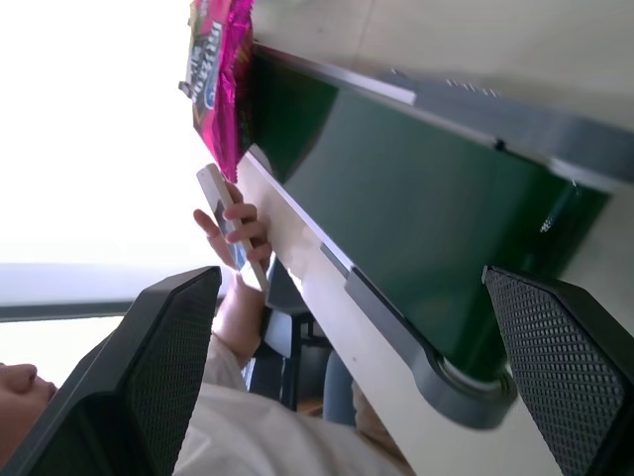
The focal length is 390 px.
Point x=93, y=148 is how far from the camera, in centimeters? Digits only.
Answer:
86.5
Measured from the camera, is point x=342, y=317 farther than point x=500, y=256? True or false?
Answer:
True.
Point to the bag, then give the depth in centimeters.
Answer:
x=214, y=79, 29.1 cm
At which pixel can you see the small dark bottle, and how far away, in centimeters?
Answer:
Can't see any small dark bottle.
